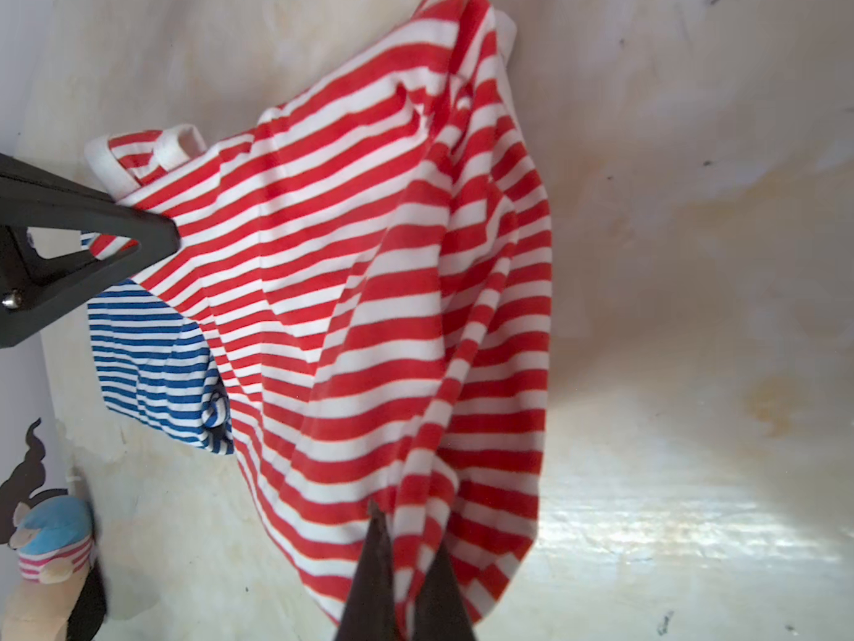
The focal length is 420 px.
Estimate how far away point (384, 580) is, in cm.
7.1
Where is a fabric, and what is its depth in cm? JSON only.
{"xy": [364, 381], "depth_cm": 10.7}
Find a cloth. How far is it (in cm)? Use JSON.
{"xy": [154, 363], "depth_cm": 30.7}
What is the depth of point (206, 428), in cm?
26.8
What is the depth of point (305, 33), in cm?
21.0
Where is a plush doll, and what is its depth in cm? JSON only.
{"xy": [55, 610], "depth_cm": 47.3}
